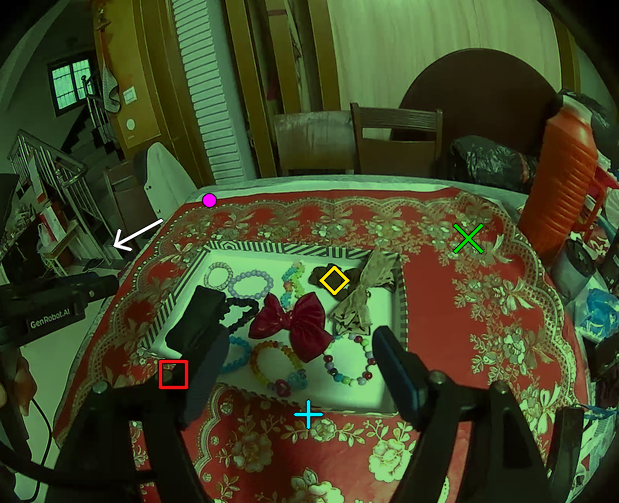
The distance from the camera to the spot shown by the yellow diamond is 33 centimeters.
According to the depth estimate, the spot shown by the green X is 40 centimeters from the camera.
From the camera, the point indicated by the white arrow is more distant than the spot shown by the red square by 162 centimeters.
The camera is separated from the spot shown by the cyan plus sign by 21 centimeters.
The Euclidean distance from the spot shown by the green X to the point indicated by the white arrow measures 247 centimeters.
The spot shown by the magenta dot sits 62 centimeters from the camera.
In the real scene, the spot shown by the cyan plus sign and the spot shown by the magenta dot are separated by 59 centimeters, point to point.
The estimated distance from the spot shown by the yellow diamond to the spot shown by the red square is 28 centimeters.
